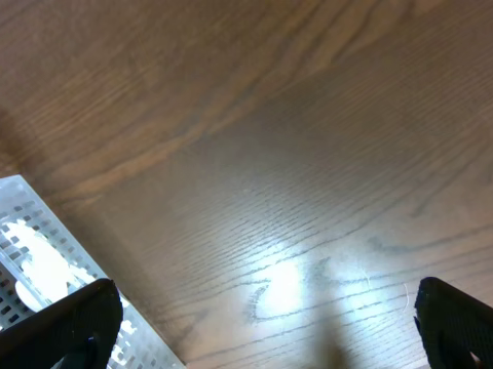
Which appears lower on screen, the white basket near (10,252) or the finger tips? the finger tips
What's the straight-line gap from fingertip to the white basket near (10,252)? 32.1 centimeters
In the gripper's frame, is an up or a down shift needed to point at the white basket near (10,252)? down
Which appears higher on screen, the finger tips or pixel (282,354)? the finger tips
